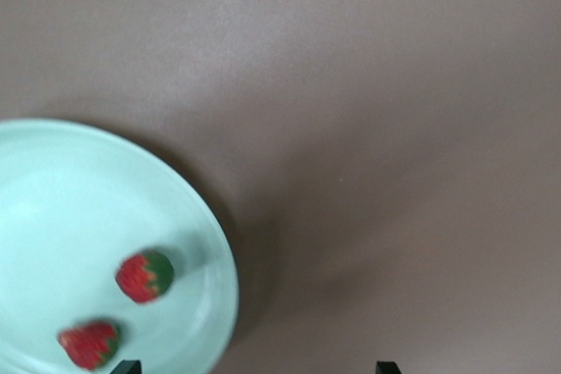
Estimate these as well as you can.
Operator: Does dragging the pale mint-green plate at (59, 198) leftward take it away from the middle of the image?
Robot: Yes.
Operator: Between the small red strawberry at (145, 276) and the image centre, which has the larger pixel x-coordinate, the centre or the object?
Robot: The centre.
